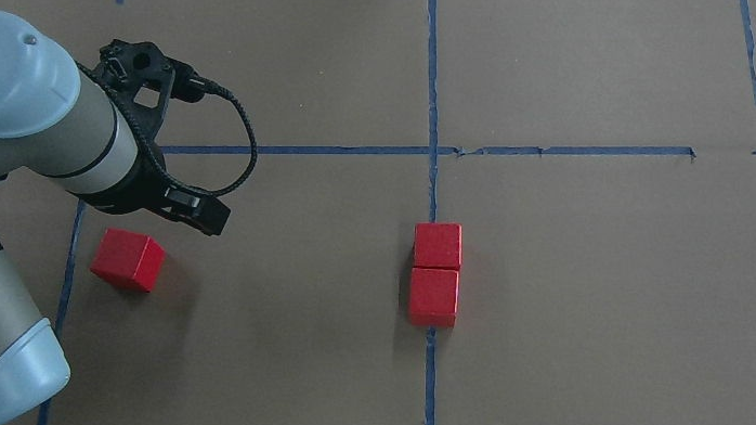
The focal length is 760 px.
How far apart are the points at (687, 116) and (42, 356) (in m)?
0.734
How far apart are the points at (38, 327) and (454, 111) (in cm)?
54.6
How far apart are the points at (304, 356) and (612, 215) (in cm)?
37.9
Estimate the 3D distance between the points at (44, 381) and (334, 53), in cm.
56.7
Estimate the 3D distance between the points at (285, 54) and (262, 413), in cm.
43.9
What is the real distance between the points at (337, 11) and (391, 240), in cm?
32.4
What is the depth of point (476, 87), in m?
0.931
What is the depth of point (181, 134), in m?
0.900
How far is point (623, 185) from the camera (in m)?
0.887
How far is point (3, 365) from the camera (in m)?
0.480
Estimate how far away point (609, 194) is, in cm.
88.4
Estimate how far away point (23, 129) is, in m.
0.467
